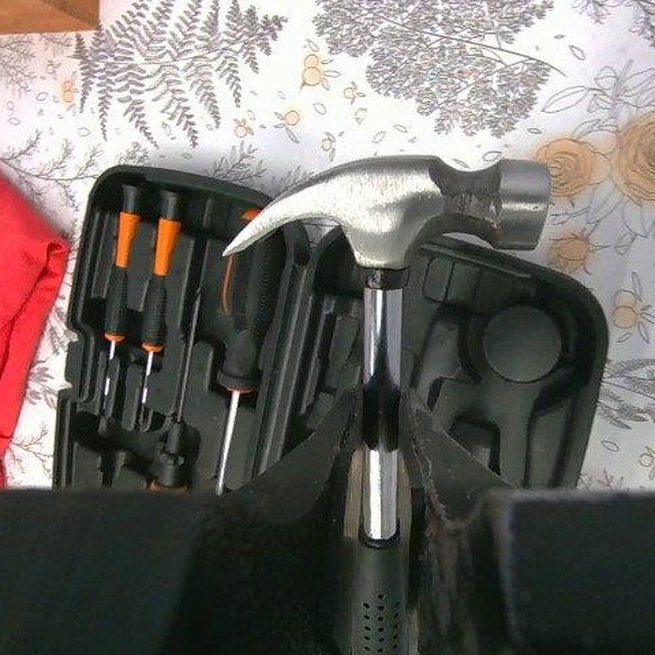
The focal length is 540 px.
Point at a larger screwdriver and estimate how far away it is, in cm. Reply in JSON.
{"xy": [128, 217], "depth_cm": 30.5}
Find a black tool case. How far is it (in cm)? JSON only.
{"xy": [505, 337], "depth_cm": 24.5}
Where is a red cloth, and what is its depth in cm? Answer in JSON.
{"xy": [4, 258], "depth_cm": 34.4}
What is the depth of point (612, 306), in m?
0.244
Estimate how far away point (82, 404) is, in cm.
33.5
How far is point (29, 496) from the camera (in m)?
0.034
